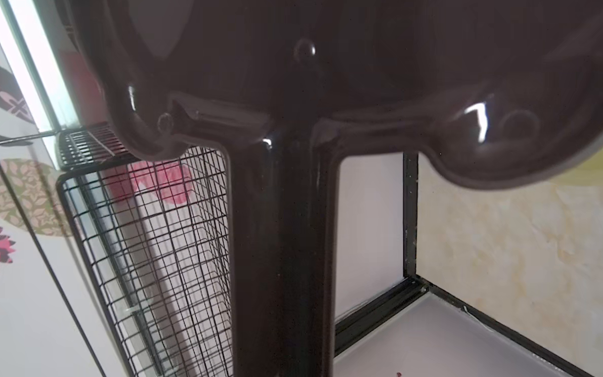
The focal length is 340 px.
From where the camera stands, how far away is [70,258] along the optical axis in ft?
1.094

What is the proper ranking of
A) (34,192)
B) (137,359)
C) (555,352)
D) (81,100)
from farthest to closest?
(555,352), (137,359), (34,192), (81,100)

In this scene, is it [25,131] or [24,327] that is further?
[24,327]

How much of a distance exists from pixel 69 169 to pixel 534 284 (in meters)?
0.505

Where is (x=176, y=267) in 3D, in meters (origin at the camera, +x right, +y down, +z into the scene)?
(-0.136, 0.082, 0.376)

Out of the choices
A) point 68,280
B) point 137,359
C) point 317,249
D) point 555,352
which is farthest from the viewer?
point 555,352

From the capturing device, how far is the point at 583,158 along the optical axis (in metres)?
0.064

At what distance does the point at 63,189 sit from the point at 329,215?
10.94 inches

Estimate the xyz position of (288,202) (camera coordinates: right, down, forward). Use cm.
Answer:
(-0.3, 0.4, 9.2)

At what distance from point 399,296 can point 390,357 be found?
11.2 centimetres

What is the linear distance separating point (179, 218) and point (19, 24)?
0.191m

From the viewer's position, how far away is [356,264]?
0.552 meters

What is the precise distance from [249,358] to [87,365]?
35.7cm

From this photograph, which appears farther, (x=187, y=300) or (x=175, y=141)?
(x=187, y=300)

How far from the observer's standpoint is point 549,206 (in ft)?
1.195

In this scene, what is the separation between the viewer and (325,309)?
9.0cm

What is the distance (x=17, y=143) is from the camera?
299 millimetres

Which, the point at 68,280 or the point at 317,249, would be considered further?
the point at 68,280

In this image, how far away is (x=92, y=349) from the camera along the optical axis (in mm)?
354

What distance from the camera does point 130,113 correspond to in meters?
0.102

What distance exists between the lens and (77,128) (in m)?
0.285

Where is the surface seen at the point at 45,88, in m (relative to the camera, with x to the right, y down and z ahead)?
(-0.192, -0.069, 0.275)

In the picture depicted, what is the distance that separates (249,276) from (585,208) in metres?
0.392
